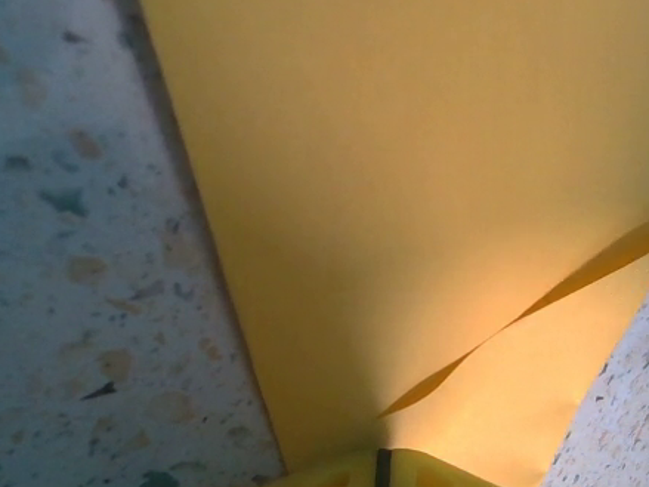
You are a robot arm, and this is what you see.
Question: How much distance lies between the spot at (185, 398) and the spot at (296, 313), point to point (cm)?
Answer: 1.6

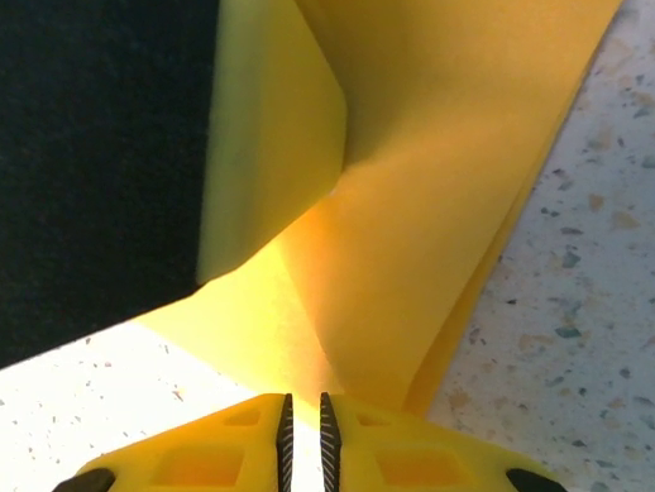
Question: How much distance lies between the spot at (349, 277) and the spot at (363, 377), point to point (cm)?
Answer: 2.0

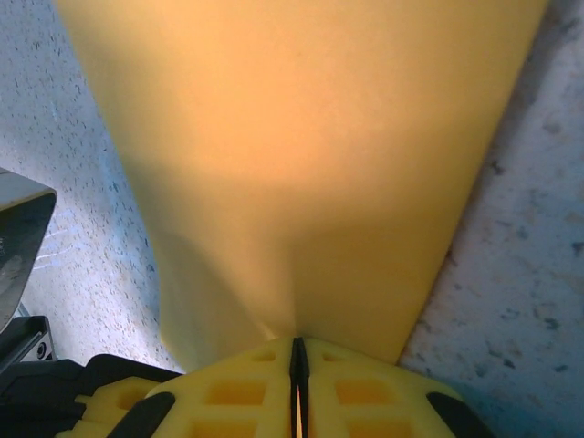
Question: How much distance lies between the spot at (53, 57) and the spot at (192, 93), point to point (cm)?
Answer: 12.1

